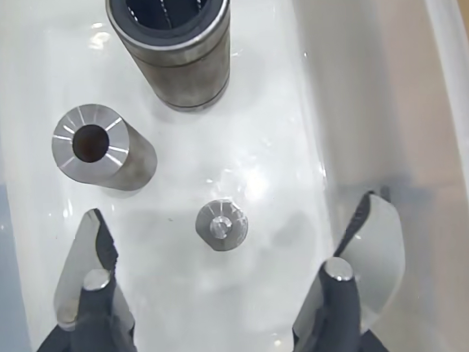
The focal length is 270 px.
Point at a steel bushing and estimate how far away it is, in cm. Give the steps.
Pixel: (102, 148)
Opposite edges: (75, 181), (128, 124)
Apparent size = √((128 − 75)² + (181 − 124)²) = 78 px
Real size ≈ 3.6 cm
Depth = focal length × real size / apparent size = 270 × 3.6 / 78 = 12.5 cm
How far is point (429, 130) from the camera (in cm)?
8.8
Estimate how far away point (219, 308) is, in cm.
17.3
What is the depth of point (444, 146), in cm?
8.2
